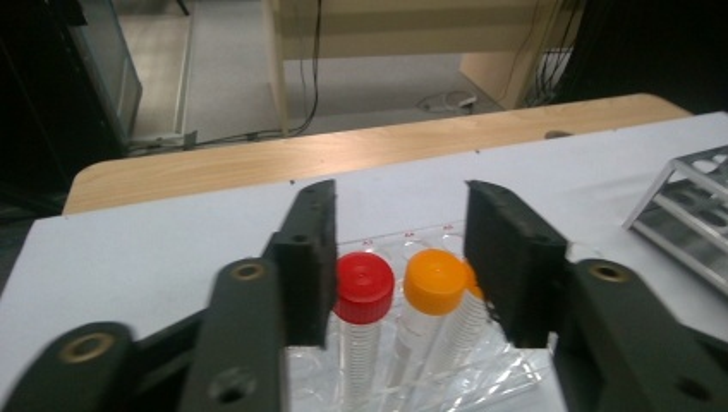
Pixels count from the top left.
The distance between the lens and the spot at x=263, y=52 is 2345 millimeters.
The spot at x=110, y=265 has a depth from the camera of 264 millimeters.
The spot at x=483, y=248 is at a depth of 99 millimeters.
